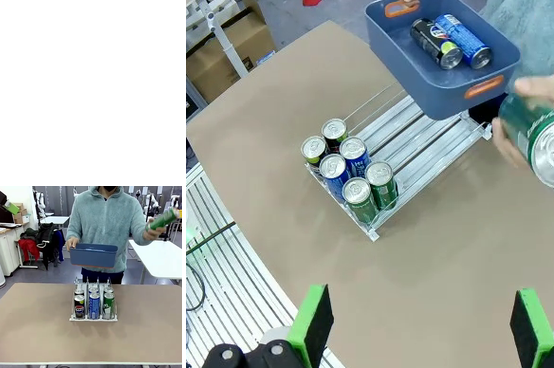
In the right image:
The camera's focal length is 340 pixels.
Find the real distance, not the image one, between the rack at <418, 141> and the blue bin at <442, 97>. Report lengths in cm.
27.5 cm
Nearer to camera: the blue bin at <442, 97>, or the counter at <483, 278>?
the blue bin
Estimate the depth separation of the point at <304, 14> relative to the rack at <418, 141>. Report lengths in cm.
167.4 cm
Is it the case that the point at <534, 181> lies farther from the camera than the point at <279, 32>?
no
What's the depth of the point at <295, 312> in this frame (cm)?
80.9 cm
